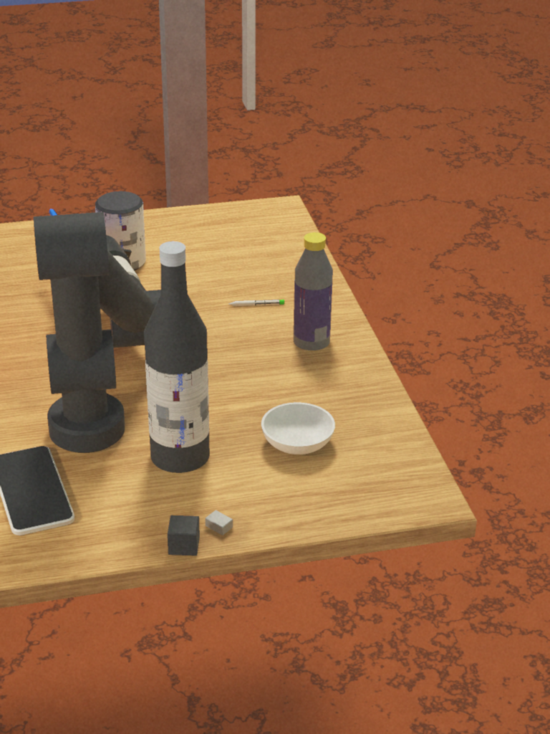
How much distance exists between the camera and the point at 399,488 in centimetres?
162.3

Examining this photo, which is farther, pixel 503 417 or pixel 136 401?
pixel 503 417

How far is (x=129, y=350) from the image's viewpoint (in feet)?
6.152

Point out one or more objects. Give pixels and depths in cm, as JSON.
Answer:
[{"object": "bowl", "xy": [298, 427], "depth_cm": 171.8}, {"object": "bottle", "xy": [177, 371], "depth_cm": 155.8}]

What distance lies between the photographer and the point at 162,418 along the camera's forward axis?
5.254ft

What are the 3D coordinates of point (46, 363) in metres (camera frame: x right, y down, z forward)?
(-0.324, -0.006, 1.847)

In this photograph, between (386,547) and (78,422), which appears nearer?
(386,547)

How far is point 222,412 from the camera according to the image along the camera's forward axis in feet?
5.749

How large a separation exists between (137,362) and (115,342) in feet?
0.243

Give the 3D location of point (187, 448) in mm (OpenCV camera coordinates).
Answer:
(-109, 101, 1624)

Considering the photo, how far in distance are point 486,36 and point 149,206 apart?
212.3 centimetres

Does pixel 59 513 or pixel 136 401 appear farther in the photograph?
pixel 136 401

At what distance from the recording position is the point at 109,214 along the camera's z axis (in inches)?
78.79

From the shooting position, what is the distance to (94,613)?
2745mm

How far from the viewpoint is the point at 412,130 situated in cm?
484.5

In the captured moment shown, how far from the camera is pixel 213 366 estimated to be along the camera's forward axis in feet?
6.049

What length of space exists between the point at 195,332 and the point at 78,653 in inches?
51.32

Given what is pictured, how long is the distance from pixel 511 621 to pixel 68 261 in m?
1.575
